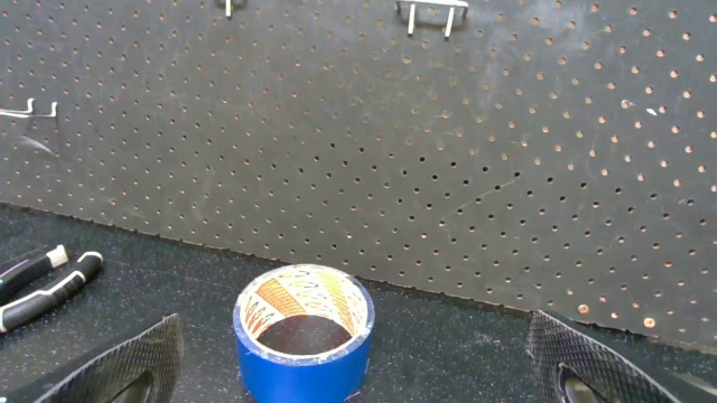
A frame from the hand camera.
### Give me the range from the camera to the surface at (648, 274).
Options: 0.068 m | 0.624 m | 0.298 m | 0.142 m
0.298 m

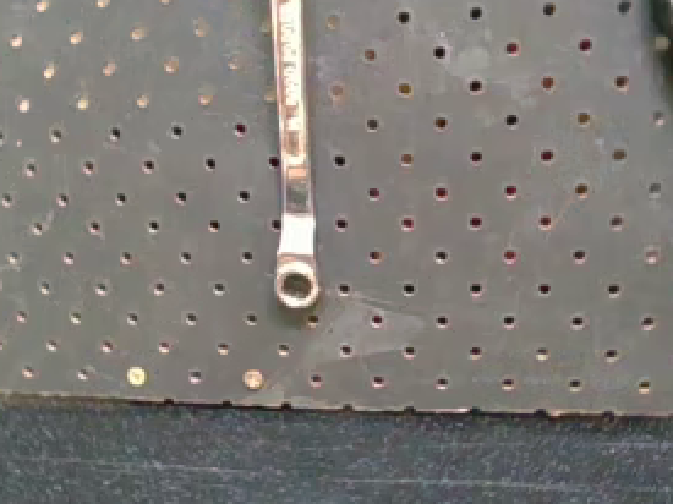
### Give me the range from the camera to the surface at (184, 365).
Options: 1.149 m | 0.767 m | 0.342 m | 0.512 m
0.342 m

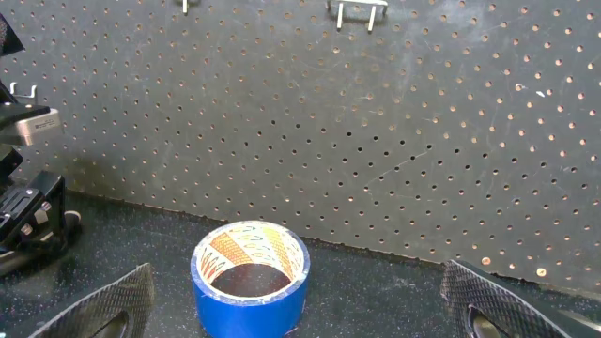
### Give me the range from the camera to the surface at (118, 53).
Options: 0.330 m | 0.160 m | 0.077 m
0.330 m

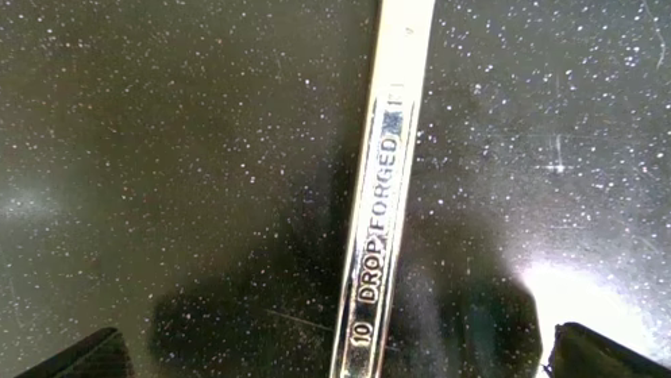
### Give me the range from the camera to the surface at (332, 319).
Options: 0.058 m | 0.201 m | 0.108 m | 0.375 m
0.108 m

